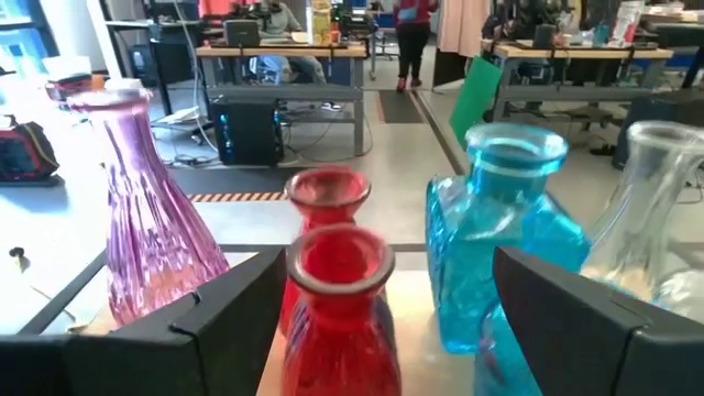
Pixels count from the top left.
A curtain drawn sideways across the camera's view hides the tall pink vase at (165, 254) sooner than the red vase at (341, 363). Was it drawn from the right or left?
Left

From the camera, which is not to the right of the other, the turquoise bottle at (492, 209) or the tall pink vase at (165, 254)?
The tall pink vase

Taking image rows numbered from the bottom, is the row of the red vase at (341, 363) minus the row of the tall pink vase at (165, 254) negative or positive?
Negative

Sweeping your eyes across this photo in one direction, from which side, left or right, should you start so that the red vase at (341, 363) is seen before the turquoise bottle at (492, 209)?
Left

